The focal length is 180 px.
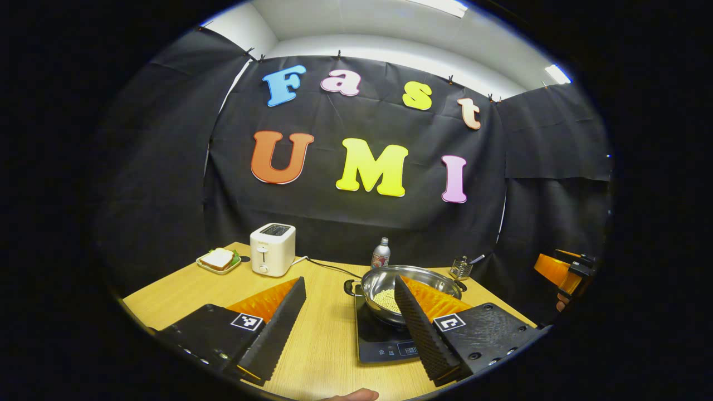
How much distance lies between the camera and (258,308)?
0.261 ft

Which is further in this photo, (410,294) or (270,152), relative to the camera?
(270,152)

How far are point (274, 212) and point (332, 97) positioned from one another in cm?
75.4

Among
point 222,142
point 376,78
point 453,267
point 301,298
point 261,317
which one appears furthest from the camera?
point 376,78

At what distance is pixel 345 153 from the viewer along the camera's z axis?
839 mm

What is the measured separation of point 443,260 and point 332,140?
91.8cm

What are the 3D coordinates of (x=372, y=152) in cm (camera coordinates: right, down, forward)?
(8.7, -29.7, 85.9)

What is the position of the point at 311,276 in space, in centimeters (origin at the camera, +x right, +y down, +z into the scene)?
(-15.1, 27.8, 54.7)

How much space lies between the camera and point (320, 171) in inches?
32.28

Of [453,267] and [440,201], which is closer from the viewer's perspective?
[453,267]

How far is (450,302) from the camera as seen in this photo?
0.088 meters

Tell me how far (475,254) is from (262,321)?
3.533 ft

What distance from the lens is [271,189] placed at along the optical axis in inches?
30.75

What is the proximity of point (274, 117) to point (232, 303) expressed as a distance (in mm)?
930

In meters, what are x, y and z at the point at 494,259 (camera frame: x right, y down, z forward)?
(0.830, 0.373, 0.779)

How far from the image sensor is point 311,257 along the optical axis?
0.811 m

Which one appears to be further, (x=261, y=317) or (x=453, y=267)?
(x=453, y=267)

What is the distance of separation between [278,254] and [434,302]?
0.509 metres

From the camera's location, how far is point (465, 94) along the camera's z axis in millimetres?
886

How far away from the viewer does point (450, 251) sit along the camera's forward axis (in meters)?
0.832

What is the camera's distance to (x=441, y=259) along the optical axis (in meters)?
0.834

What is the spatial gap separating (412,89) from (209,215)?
1448 millimetres

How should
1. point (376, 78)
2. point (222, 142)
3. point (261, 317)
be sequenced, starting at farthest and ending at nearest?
point (376, 78), point (222, 142), point (261, 317)
